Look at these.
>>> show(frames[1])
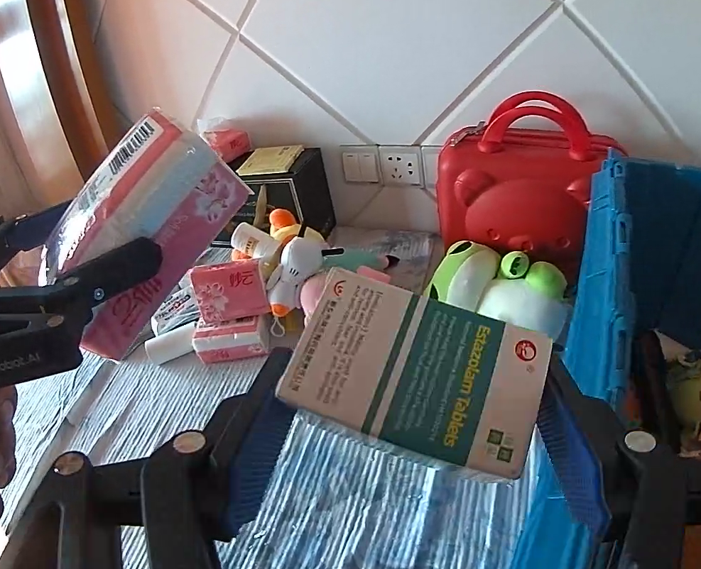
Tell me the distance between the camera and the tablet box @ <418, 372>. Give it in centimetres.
9.5
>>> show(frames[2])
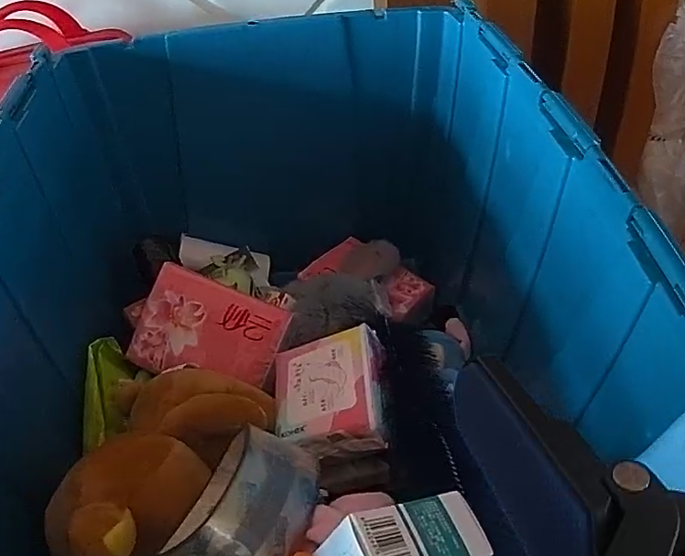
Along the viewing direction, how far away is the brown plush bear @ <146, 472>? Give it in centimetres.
28.2
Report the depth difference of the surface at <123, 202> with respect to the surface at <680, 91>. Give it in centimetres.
-25.0
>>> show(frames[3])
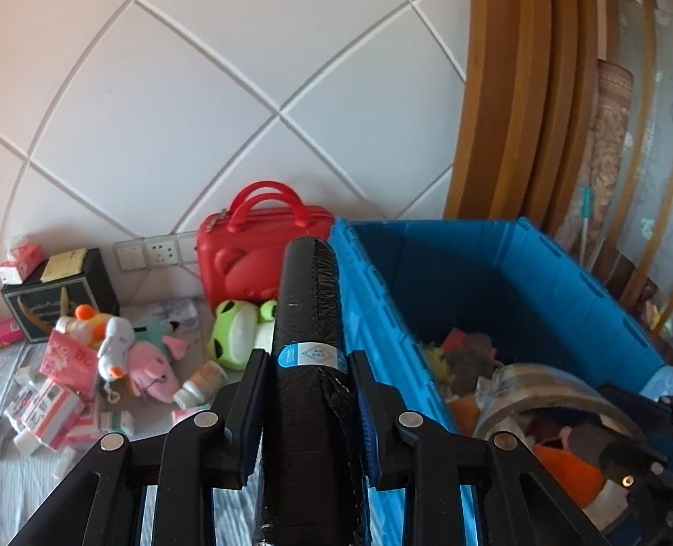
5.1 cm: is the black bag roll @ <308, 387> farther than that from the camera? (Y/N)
Y
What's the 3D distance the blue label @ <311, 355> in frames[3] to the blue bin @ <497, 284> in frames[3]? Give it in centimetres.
63.2
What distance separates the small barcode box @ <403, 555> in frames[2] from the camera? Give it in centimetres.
19.4
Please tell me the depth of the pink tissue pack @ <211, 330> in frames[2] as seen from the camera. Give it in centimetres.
43.0
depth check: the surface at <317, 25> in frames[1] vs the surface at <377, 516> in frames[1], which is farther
surface at <317, 25> in frames[1]
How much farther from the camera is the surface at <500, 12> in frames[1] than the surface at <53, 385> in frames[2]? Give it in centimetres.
18.0
